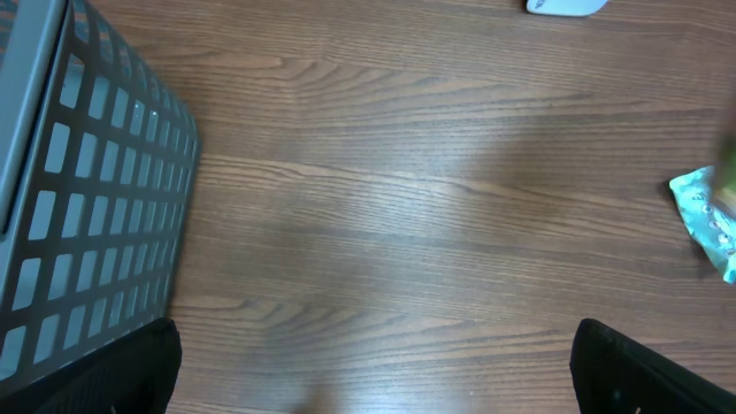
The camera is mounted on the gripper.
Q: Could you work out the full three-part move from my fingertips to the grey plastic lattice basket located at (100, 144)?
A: Move the gripper 6.6 in to the left, 0.3 in up and 6.0 in forward.
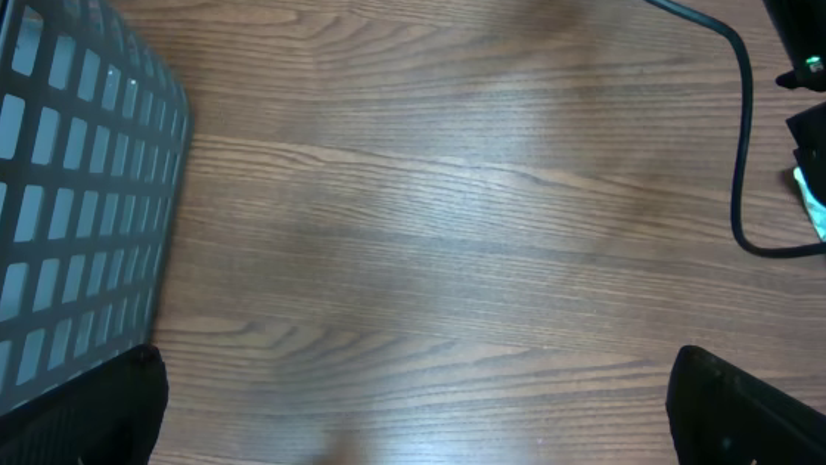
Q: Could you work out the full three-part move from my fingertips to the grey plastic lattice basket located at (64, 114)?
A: Move the gripper 6.5 in to the left, 0.4 in up and 6.1 in forward.
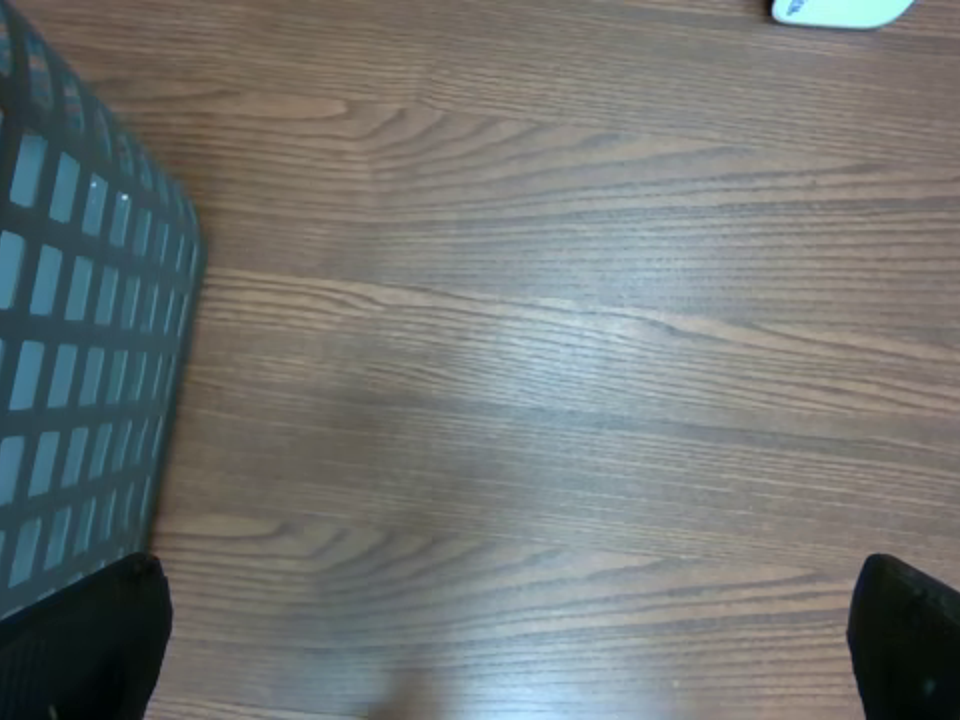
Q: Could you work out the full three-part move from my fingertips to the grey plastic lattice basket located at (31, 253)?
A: Move the gripper 6.6 in to the left, 0.2 in up and 6.0 in forward.
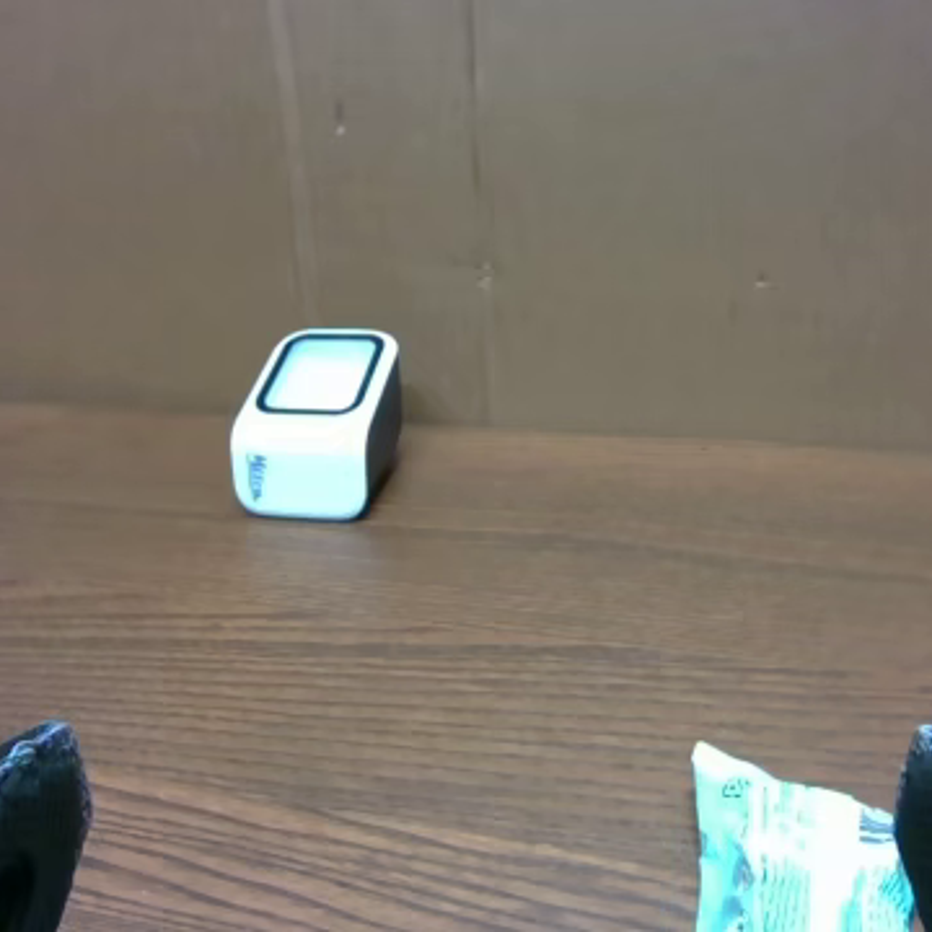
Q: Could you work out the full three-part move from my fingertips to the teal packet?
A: Move the gripper 3.8 in to the right, 6.0 in down and 4.4 in forward.
